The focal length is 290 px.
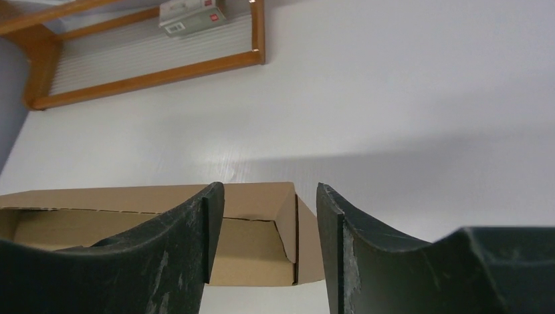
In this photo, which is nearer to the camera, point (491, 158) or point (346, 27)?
point (491, 158)

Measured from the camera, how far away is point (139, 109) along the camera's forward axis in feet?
1.714

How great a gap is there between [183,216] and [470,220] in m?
0.346

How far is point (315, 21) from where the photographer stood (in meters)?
0.488

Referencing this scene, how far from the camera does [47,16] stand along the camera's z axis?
42.6cm

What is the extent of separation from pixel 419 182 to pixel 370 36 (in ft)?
0.789

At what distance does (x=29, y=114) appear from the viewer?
1.968 feet

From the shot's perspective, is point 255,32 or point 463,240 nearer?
point 463,240

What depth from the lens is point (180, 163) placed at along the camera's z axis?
0.458 m

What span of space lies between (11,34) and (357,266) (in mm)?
761

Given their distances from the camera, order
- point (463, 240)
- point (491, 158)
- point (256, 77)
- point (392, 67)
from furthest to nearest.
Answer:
point (256, 77) → point (392, 67) → point (491, 158) → point (463, 240)

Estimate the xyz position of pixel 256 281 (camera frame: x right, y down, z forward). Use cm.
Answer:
(-1.4, 8.4, 19.6)

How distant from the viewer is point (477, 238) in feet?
0.109

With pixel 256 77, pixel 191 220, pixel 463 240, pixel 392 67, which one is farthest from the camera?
pixel 256 77

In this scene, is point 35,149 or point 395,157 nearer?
point 395,157

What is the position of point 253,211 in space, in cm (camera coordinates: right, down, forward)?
(-1.4, 3.2, 16.9)

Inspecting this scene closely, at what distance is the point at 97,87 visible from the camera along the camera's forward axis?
548mm

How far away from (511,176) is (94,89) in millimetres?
673

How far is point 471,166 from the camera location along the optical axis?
1.137ft

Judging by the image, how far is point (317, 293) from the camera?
0.344 m

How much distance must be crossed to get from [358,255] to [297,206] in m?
0.139

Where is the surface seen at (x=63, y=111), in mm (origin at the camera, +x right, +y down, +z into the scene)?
(-426, -90, 575)

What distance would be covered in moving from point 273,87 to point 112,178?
30.8 centimetres
